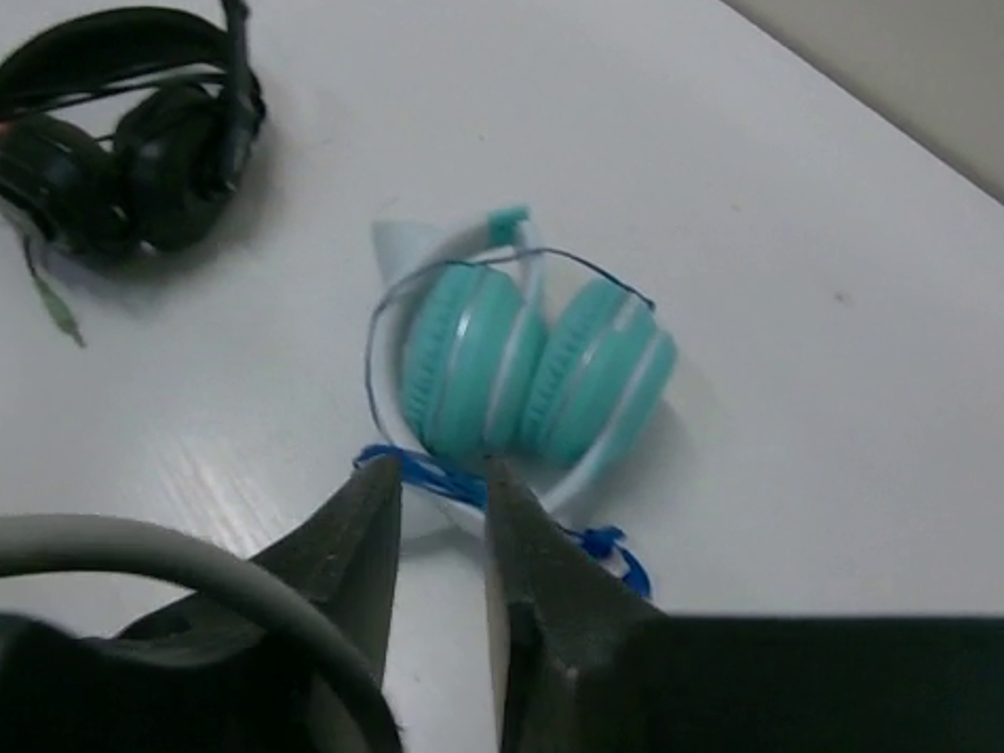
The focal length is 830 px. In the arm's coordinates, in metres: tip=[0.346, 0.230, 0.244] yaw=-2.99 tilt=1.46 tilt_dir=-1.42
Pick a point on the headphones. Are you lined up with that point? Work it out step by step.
Headphones: pixel (469, 376)
Going straight down, the gripper lands at: (426, 725)
Gap right in the picture ≈ 0.012 m
Gap up in the picture ≈ 0.125 m
Picture right, in the arm's axes = (cos(yaw), sin(yaw)) = (cos(-2.99), sin(-2.99)) = (-0.989, -0.151)
Picture up, in the arm's axes = (-sin(yaw), cos(yaw)) = (0.151, -0.989)
Move = gap right × picture right + gap up × picture up = 0.012 × (-0.989, -0.151) + 0.125 × (0.151, -0.989) = (0.007, -0.125) m
Target = tip + move = (0.346, 0.230) + (0.007, -0.125) = (0.353, 0.105) m
Length of the move = √(0.007² + (-0.125)²) = 0.125 m
Lined up (within 0.02 m)? 0.125 ≥ 0.02, so no
